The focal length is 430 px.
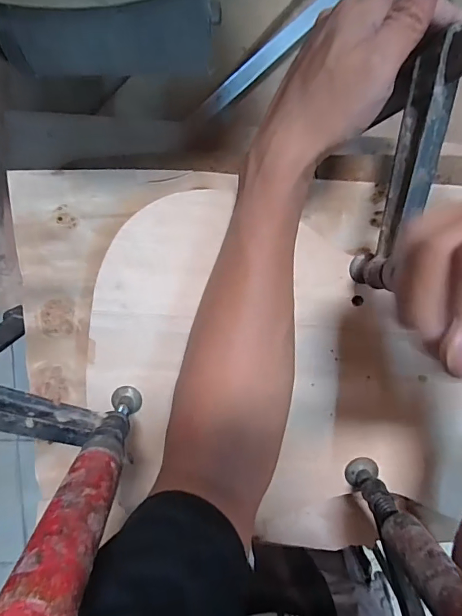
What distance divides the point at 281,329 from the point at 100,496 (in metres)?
0.152

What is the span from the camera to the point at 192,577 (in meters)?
0.231

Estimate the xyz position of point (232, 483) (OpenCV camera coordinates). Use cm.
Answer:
(0.1, 11.8, 29.3)

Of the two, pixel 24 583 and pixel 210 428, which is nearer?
pixel 24 583

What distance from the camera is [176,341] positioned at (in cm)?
34.4

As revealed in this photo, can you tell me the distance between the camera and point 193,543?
0.803 feet

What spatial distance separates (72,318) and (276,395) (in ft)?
0.608

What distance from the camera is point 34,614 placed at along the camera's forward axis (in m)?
0.160

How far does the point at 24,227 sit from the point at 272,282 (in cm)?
19.2

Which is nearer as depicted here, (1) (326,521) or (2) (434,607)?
(2) (434,607)

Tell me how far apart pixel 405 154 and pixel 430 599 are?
274 mm

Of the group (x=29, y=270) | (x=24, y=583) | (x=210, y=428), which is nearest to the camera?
(x=24, y=583)

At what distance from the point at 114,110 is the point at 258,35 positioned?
165mm

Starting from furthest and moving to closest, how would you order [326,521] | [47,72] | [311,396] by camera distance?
[326,521] > [311,396] > [47,72]

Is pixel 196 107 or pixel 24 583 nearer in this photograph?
pixel 24 583

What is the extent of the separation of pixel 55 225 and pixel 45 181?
0.111 ft

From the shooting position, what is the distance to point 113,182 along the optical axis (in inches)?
13.54

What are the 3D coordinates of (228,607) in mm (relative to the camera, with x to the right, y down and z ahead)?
(-1, 163, 240)

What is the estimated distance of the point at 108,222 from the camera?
352mm

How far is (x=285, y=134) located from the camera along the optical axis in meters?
0.264

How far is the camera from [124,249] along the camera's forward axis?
326mm

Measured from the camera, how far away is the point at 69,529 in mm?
193

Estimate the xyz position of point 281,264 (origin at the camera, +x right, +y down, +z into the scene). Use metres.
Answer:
(0.035, -0.030, 0.297)
